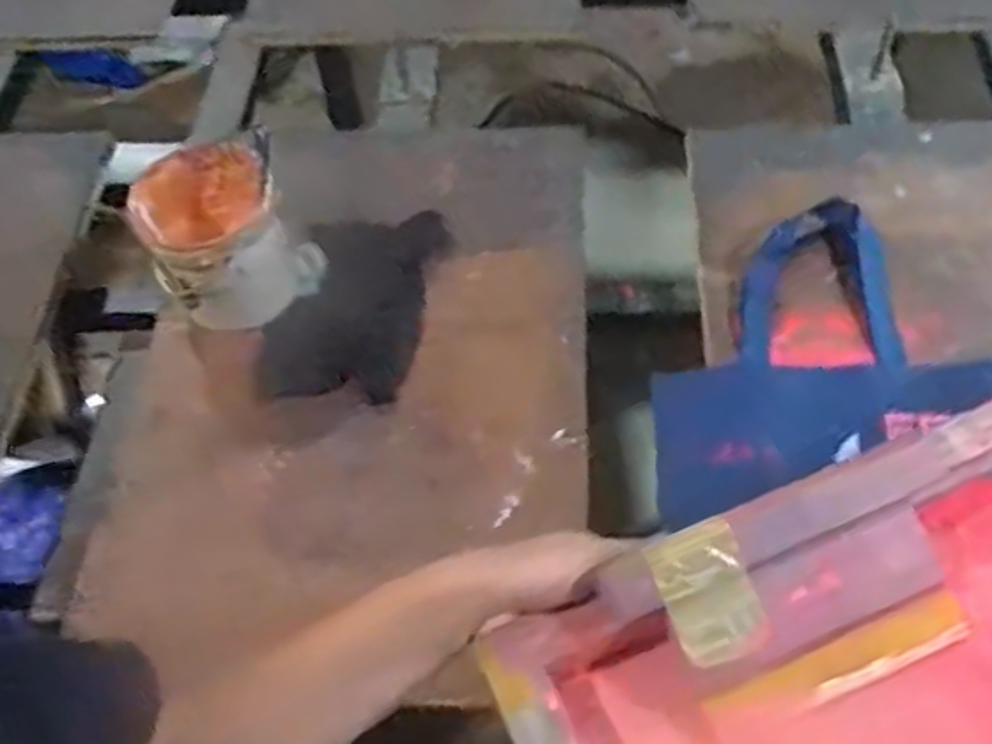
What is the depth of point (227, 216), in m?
0.829
